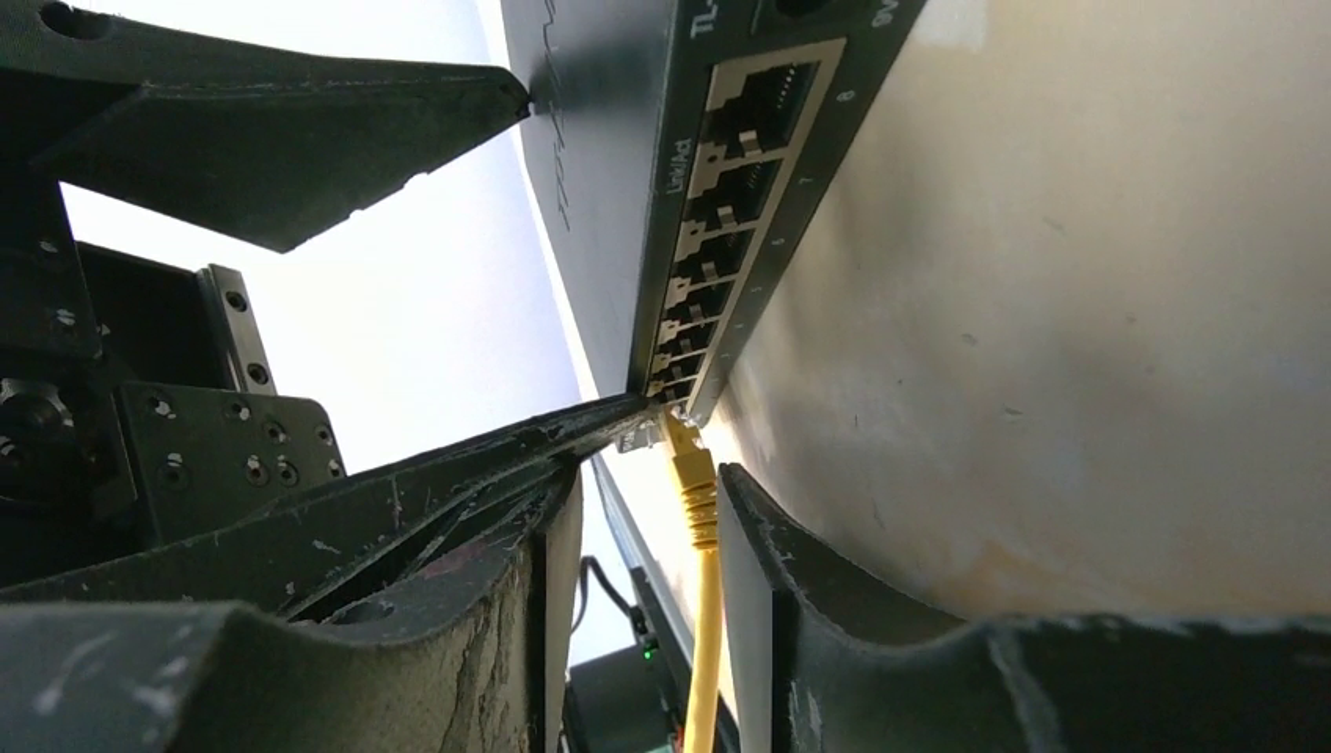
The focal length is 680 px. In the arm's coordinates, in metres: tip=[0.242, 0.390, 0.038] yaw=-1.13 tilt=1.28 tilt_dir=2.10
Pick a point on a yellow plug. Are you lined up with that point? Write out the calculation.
Yellow plug: pixel (681, 440)
Spot straight below the gripper: (682, 465)
Offset right in the picture ≈ -0.005 m
Offset up in the picture ≈ 0.002 m
Picture right, in the arm's axes = (cos(yaw), sin(yaw)) = (cos(-1.13), sin(-1.13)) = (0.427, -0.904)
Picture up, in the arm's axes = (-sin(yaw), cos(yaw)) = (0.904, 0.427)
Move = offset right · picture right + offset up · picture up = -0.005 · (0.427, -0.904) + 0.002 · (0.904, 0.427) = (0.000, 0.005) m
New position = tip + move = (0.242, 0.390) + (0.000, 0.005) = (0.242, 0.395) m
Length of the move = √(0.000² + 0.005²) = 0.005 m
Lined up (within 0.02 m)? 0.005 < 0.02, so yes
